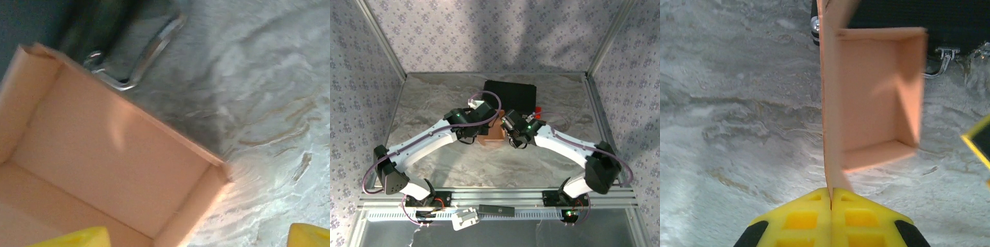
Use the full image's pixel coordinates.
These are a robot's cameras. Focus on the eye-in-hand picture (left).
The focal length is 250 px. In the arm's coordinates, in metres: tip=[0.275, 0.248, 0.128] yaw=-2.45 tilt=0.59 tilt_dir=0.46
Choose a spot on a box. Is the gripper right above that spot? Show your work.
Box: at (99, 155)
Where the gripper would land: (282, 150)
Offset right in the image ≈ -0.132 m
Offset up in the image ≈ -0.009 m
Image right, in the arm's axes = (cos(yaw), sin(yaw)) = (cos(-2.45), sin(-2.45)) = (-0.770, -0.638)
Image up, in the arm's axes = (-sin(yaw), cos(yaw)) = (0.638, -0.770)
Move = offset right × image right + offset up × image up = -0.132 × (-0.770, -0.638) + (-0.009) × (0.638, -0.770) = (0.096, 0.091) m
Goal = tip + move = (0.275, 0.248) + (0.096, 0.091) = (0.371, 0.339) m
Distance to move = √(0.096² + 0.091²) = 0.132 m
Lined up (within 0.02 m)? 0.132 ≥ 0.02, so no
